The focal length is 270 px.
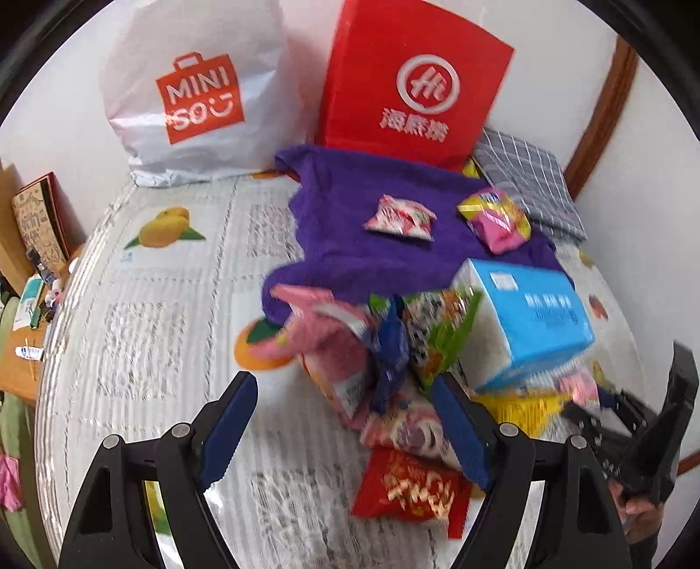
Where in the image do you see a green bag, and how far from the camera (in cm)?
[438,333], 15.8 cm

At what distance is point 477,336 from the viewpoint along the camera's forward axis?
0.179 m

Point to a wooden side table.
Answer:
(16,372)

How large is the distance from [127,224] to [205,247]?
11.8 centimetres

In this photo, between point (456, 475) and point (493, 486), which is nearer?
point (493, 486)

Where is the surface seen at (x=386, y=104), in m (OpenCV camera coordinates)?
(0.052, -0.250, 0.266)

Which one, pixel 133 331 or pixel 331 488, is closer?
pixel 331 488

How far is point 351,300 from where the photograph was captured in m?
0.210

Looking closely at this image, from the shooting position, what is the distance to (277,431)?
0.485 feet

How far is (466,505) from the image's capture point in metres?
0.118

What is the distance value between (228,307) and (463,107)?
37.8 centimetres

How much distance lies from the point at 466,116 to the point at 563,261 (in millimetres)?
301

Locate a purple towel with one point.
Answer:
(350, 245)

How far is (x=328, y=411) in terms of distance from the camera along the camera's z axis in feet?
0.531

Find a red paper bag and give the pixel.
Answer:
(411,88)

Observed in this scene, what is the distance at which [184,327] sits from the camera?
0.171 m

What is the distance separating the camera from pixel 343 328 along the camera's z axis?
13.8 cm

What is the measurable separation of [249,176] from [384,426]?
312mm

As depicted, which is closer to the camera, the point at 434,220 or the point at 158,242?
the point at 158,242

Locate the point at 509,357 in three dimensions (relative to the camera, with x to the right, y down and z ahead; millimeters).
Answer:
(107, 35, 150)

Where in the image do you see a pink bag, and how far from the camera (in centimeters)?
(333,346), 14.1 centimeters

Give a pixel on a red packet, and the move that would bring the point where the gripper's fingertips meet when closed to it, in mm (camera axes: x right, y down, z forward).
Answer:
(411, 490), offset (38, 70, -9)

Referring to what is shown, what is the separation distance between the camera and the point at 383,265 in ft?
0.638
